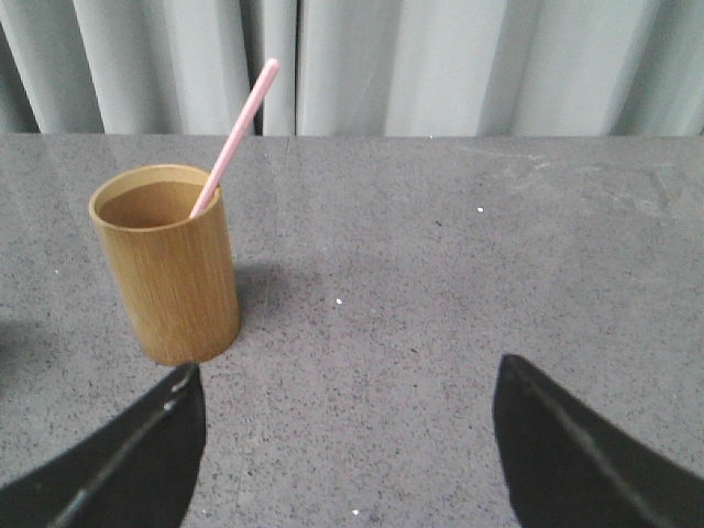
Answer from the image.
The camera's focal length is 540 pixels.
chopstick position in the image:
column 237, row 132
